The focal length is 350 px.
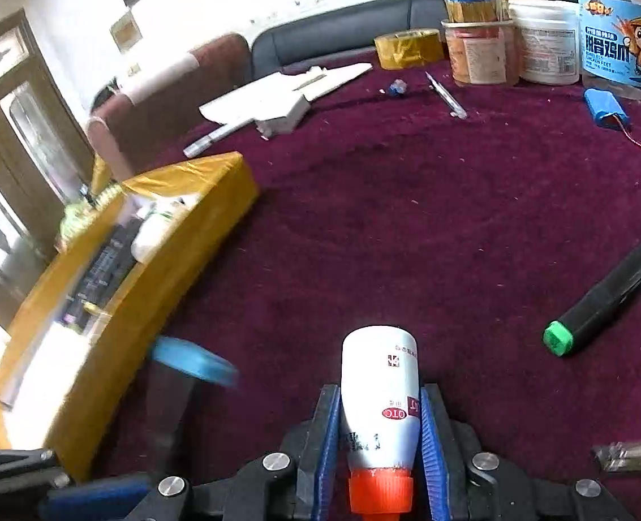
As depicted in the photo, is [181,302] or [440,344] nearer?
[440,344]

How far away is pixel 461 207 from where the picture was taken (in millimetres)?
200

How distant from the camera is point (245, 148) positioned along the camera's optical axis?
1.327 feet

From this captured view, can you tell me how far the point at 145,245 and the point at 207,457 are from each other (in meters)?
0.18

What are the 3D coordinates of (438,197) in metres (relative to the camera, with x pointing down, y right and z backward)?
(-0.043, 0.075, -0.215)

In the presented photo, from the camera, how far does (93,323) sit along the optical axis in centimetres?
26.5

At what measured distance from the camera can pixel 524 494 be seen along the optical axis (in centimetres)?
5.1

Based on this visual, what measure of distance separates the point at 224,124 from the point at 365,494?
560 millimetres

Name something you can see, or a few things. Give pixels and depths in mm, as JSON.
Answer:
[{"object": "yellow-edged box", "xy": [158, 277], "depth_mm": 214}, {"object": "orange cap", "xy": [381, 492], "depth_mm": 84}, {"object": "green-capped black marker", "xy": [616, 283], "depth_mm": 113}, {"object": "blue battery pack", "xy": [608, 107], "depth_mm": 212}, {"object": "maroon cloth", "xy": [430, 220], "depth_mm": 201}]

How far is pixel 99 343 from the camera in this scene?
175 mm

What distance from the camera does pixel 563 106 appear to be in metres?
0.26

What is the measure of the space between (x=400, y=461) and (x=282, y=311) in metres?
0.12

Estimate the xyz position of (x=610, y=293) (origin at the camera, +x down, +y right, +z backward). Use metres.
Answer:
(0.010, 0.124, -0.111)

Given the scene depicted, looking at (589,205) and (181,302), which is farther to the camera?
(181,302)

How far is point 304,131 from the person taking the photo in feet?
1.23

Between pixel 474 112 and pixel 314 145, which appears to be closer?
pixel 474 112

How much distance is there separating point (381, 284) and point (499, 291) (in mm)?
61

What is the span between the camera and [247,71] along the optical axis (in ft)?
5.19
